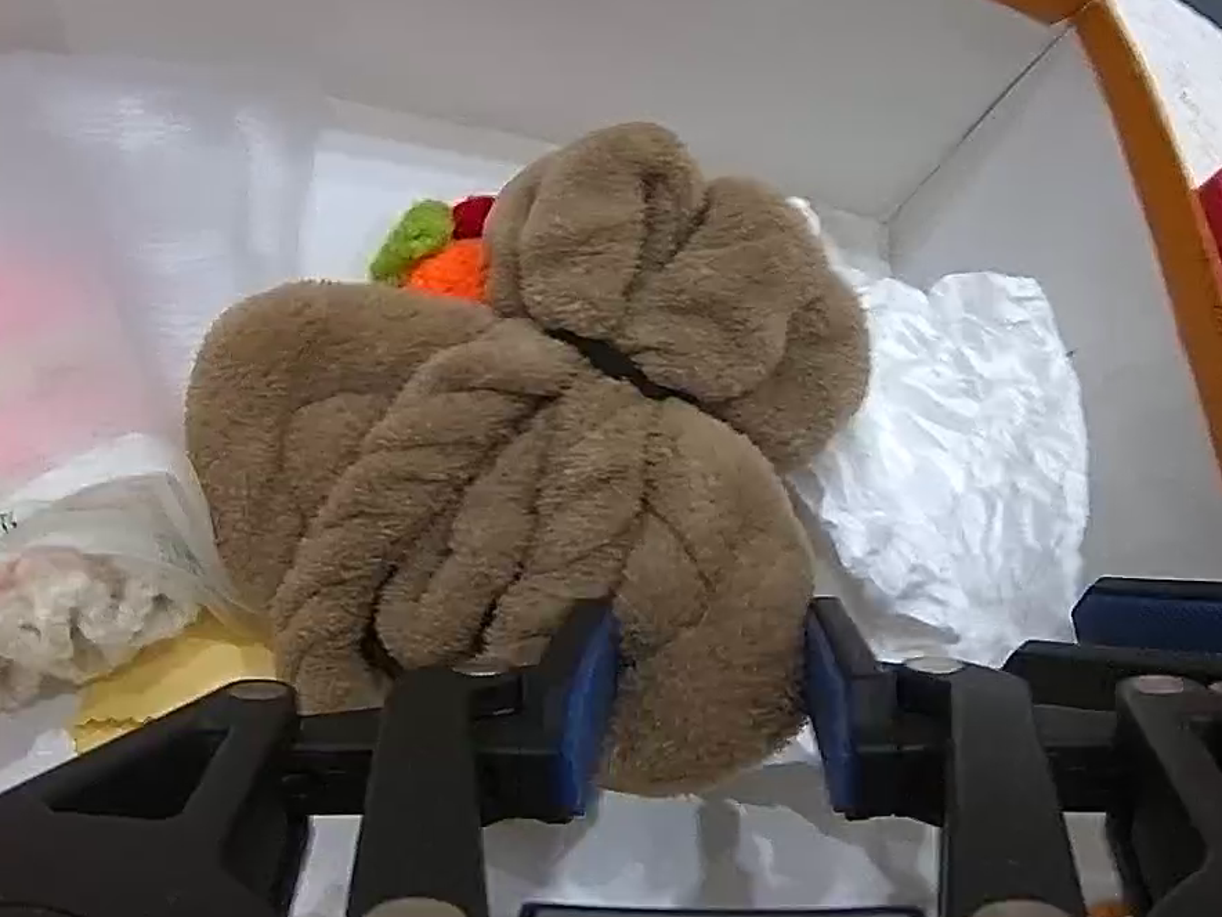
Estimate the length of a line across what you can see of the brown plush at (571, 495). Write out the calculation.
Real size ≈ 10.8 cm
Endpoints: (275, 639), (866, 353)
Size in pixels = √((866 - 275)² + (639 - 353)²) = 657 px
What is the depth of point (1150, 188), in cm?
23.2
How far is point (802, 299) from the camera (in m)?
0.169
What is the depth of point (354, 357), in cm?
15.7
